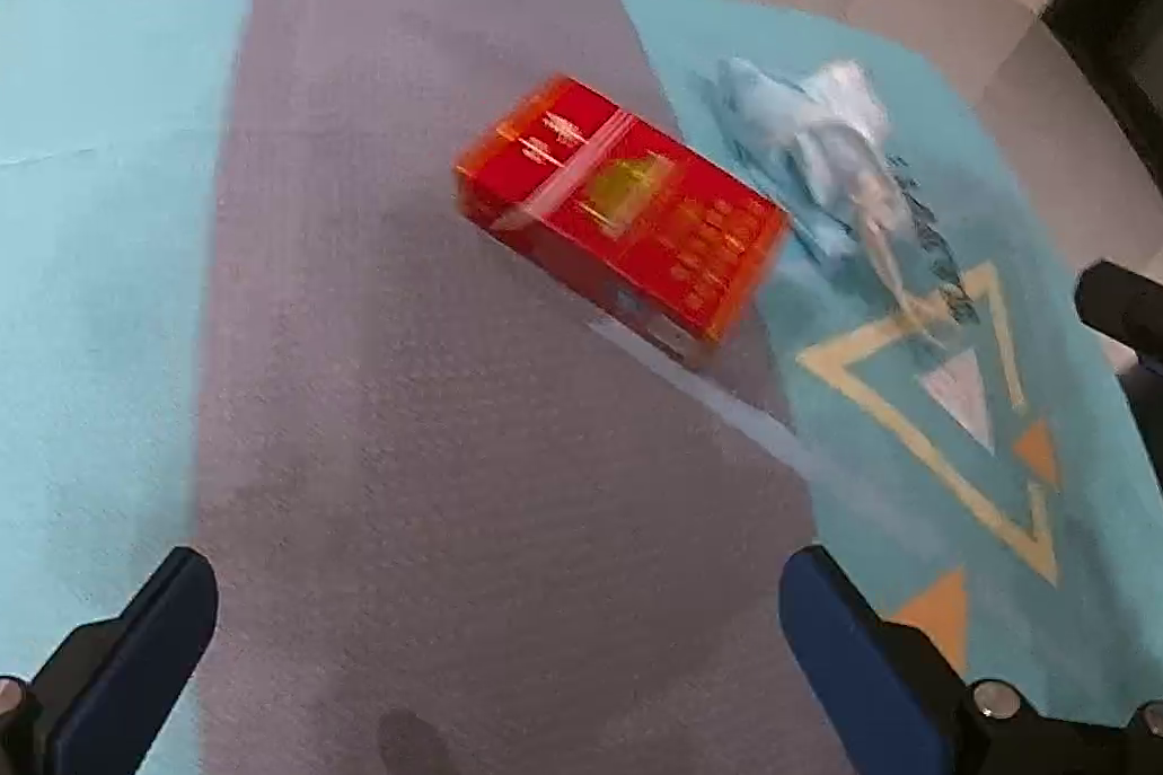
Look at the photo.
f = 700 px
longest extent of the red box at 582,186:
9 cm
